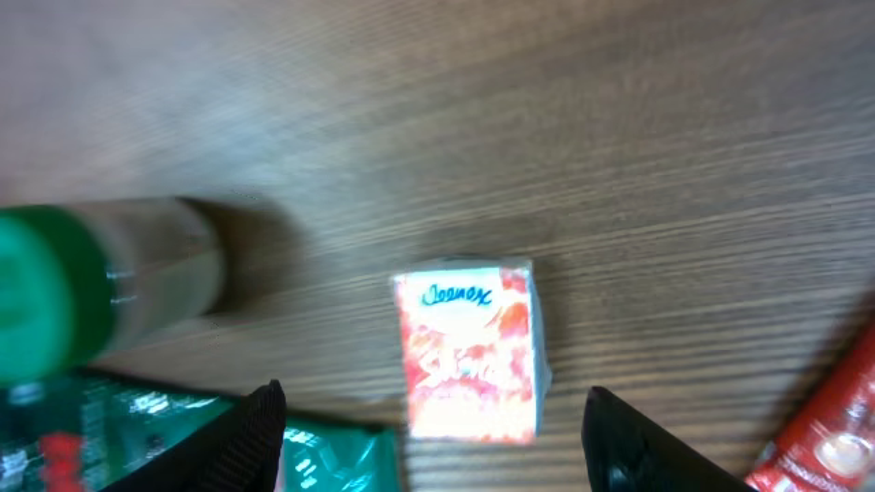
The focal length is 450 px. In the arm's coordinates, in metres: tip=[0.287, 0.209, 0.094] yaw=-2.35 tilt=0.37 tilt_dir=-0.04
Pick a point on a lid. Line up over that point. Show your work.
Lid: at (56, 286)
Going straight down, the gripper lands at: (484, 307)
Gap right in the picture ≈ -0.146 m
Gap up in the picture ≈ 0.010 m
Picture right, in the arm's axes = (cos(yaw), sin(yaw)) = (cos(-2.35), sin(-2.35)) = (-0.703, -0.711)
Picture up, in the arm's axes = (-sin(yaw), cos(yaw)) = (0.711, -0.703)
Move = gap right * picture right + gap up * picture up = -0.146 * (-0.703, -0.711) + 0.010 * (0.711, -0.703) = (0.110, 0.097) m
Target = tip + move = (0.287, 0.209) + (0.110, 0.097) = (0.397, 0.306) m
Length of the move = sqrt(0.110^2 + 0.097^2) = 0.147 m
Already lined up (within 0.02 m)? 0.147 >= 0.02, so no
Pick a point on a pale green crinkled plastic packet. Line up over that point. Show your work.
Pale green crinkled plastic packet: at (92, 417)
Going straight down, the gripper lands at: (484, 307)
Gap right in the picture ≈ -0.240 m
Gap up in the picture ≈ -0.096 m
Picture right, in the arm's axes = (cos(yaw), sin(yaw)) = (cos(-2.35), sin(-2.35)) = (-0.703, -0.711)
Picture up, in the arm's axes = (-sin(yaw), cos(yaw)) = (0.711, -0.703)
Move = gap right * picture right + gap up * picture up = -0.240 * (-0.703, -0.711) + (-0.096) * (0.711, -0.703) = (0.100, 0.238) m
Target = tip + move = (0.287, 0.209) + (0.100, 0.238) = (0.387, 0.447) m
Length of the move = sqrt(0.100^2 + 0.238^2) = 0.258 m
Already lined up (within 0.02 m)? 0.258 >= 0.02, so no
